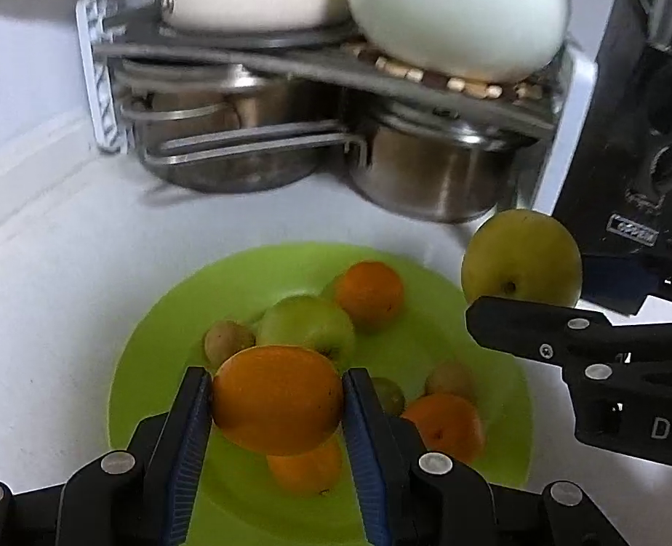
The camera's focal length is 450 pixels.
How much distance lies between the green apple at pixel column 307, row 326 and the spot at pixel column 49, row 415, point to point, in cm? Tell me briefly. roughly 15.3 cm
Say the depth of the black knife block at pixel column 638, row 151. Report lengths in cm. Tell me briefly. 23.9 cm, roughly.
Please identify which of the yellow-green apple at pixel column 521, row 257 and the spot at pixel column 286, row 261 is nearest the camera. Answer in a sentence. The yellow-green apple at pixel column 521, row 257 is nearer the lens.
